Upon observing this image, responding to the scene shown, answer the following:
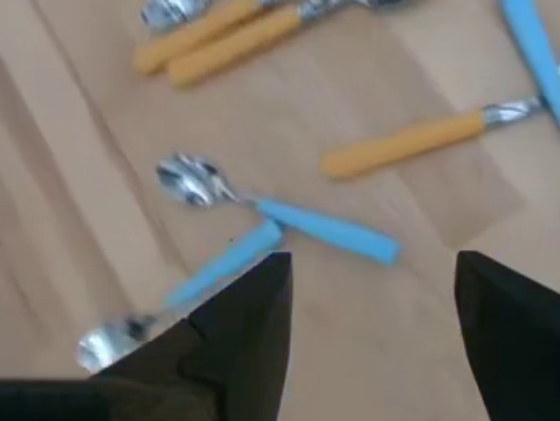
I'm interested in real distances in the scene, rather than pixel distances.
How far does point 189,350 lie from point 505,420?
2.08 inches

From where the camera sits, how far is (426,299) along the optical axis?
11.23 inches

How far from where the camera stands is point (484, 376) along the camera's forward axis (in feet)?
0.296

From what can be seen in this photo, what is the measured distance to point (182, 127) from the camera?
342 millimetres

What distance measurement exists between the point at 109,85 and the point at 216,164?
3.94 inches

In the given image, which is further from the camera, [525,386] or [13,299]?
[13,299]

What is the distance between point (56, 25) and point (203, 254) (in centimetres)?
20.2

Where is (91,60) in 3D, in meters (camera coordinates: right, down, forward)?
(-0.130, -0.104, 0.369)

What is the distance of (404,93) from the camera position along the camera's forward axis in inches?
11.55

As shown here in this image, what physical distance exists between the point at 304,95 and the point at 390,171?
0.071 meters

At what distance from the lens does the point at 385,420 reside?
291 millimetres

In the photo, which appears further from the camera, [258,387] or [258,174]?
[258,174]

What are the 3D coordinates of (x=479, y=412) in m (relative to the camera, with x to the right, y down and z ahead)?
(0.106, 0.106, 0.274)

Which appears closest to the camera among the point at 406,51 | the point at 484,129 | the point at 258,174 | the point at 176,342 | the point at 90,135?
the point at 176,342

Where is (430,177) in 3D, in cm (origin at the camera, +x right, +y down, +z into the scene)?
(8.5, -1.8, 28.6)

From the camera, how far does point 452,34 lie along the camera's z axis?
0.936 ft

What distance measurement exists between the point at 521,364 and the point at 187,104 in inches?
11.66

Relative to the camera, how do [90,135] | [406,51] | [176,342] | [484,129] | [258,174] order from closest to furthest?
[176,342] < [484,129] < [406,51] < [258,174] < [90,135]

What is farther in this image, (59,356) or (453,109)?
(59,356)

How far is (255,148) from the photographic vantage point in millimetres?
324

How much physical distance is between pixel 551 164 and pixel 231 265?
190mm

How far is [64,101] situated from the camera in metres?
0.375

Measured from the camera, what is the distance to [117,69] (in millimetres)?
361
